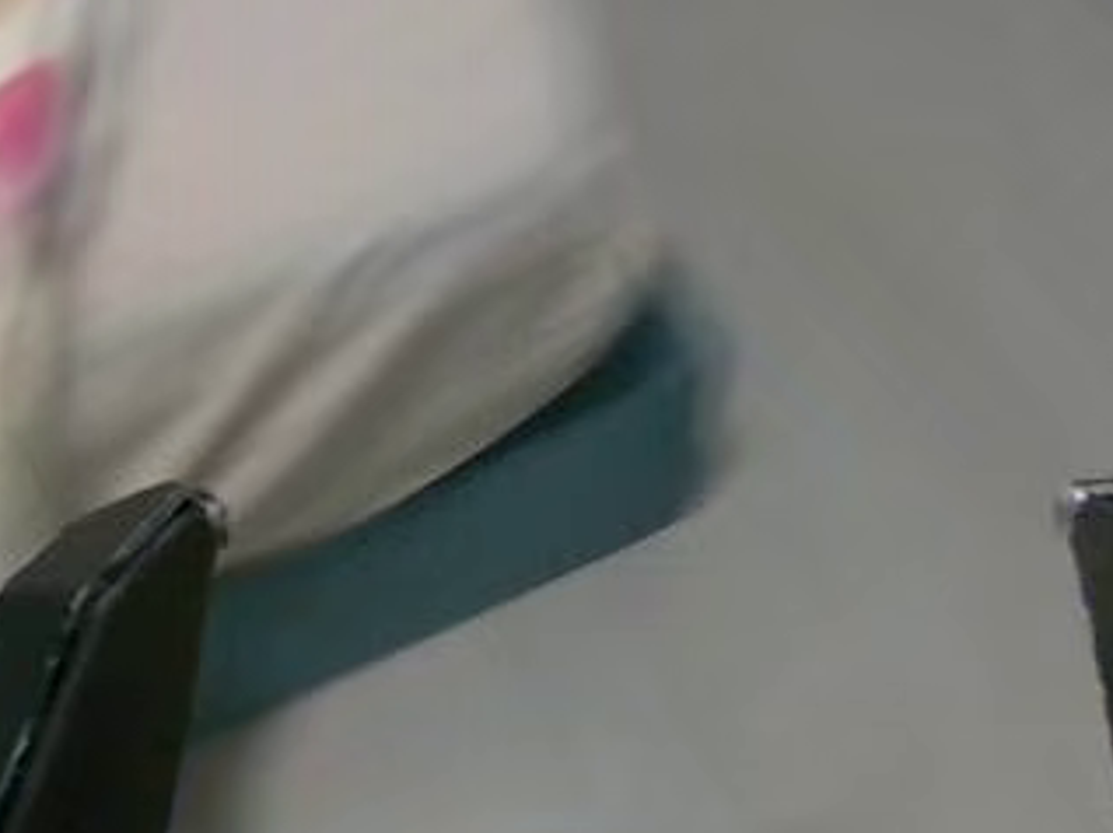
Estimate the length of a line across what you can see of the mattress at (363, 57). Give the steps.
Real size ≈ 16.9 cm
Opposite edges: (103, 39), (588, 73)
Size in the image = √((588 - 103)² + (73 - 39)²) = 486 px
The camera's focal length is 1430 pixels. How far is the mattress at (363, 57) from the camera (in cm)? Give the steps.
Distance = focal length × real size / size in the image = 1430 × 16.9 / 486 = 49.7 cm
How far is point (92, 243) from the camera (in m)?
0.46
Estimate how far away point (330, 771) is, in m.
0.79
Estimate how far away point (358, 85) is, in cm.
50.5
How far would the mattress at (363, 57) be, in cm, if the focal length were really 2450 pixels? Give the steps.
Distance = focal length × real size / size in the image = 2450 × 16.9 / 486 = 85.2 cm
